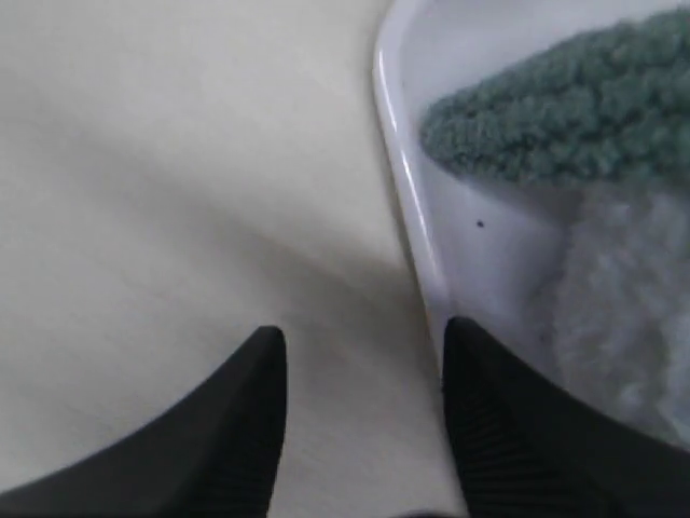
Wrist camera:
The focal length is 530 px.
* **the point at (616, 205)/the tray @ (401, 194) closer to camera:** The point at (616, 205)
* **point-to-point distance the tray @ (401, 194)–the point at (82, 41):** 3.8 inches
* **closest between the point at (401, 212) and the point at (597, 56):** The point at (597, 56)
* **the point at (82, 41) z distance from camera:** 5.7 inches
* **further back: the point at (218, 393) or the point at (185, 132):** The point at (185, 132)
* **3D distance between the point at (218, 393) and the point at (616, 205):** 3.4 inches
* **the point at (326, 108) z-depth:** 5.9 inches
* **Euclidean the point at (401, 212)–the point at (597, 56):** 2.7 inches
